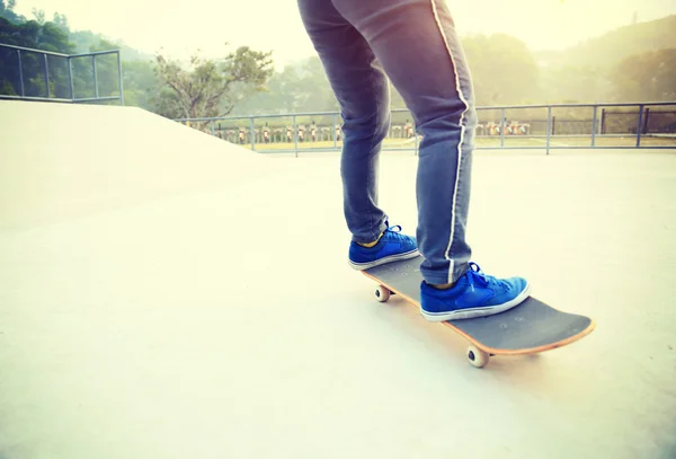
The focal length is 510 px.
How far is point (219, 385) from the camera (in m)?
1.23
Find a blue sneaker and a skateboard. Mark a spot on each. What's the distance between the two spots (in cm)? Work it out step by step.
Blue sneaker: at (472, 297), depth ≈ 131.3 cm
Skateboard: at (495, 328), depth ≈ 128.3 cm
Difference in the image plane ≈ 8.9 cm
Depth difference = 131.3 − 128.3 = 3.0 cm
Straight-line distance = √(difference in the image plane² + depth difference²) = √(8.9² + 3.0²) = 9.4 cm
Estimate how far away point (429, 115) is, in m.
1.28
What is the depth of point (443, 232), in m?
1.29
